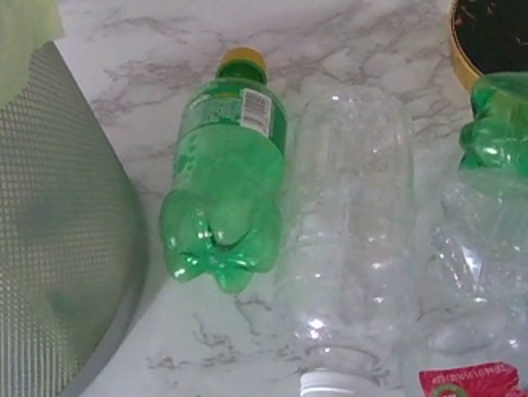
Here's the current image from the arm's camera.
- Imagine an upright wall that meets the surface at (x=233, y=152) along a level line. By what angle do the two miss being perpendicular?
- Around 30°
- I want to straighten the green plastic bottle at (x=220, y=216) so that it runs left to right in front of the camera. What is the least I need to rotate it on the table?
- Around 86°
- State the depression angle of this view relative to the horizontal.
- Around 54°
